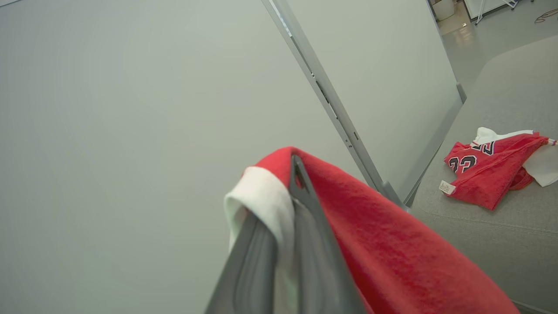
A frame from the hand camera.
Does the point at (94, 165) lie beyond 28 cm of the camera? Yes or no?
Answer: Yes
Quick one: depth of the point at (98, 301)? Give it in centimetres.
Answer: About 40.8 cm.
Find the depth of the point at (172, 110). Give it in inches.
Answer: Somewhere near 19.3 in.
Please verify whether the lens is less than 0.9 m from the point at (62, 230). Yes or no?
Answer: Yes
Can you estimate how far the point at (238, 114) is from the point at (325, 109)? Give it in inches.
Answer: ~13.1 in
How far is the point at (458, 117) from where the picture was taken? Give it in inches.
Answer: The camera is 30.5 in from the point at (458, 117).
